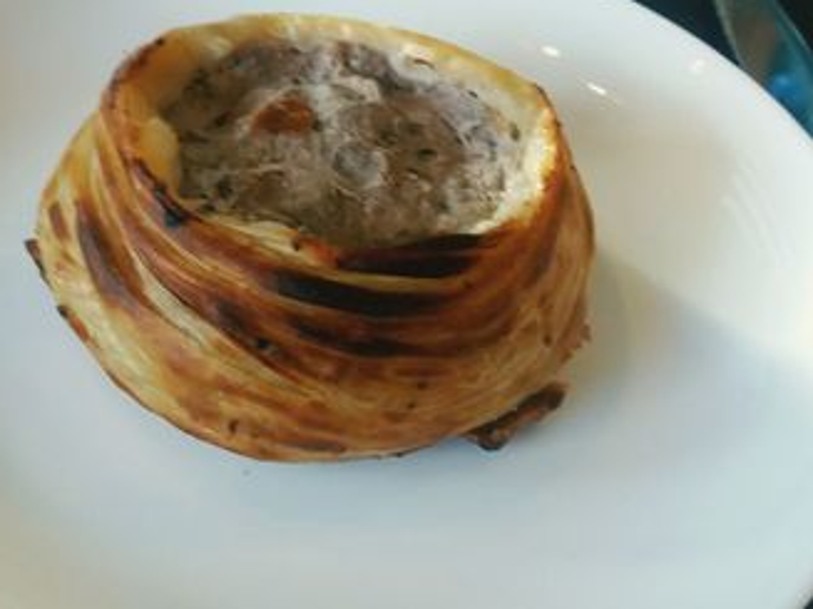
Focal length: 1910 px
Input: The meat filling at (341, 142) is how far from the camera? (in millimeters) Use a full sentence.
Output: The distance from the camera to the meat filling at (341, 142) is 391mm.
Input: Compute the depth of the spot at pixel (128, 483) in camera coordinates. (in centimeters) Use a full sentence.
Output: Seen from the camera, the spot at pixel (128, 483) lies at a depth of 38.1cm.
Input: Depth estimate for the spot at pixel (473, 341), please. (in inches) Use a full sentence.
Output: The spot at pixel (473, 341) is at a depth of 14.6in.
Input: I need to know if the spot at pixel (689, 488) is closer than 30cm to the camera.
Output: No.
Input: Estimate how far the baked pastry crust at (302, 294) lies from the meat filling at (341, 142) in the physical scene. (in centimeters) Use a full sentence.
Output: A string stretched from the meat filling at (341, 142) to the baked pastry crust at (302, 294) would measure 4.5cm.
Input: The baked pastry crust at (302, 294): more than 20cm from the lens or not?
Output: Yes.
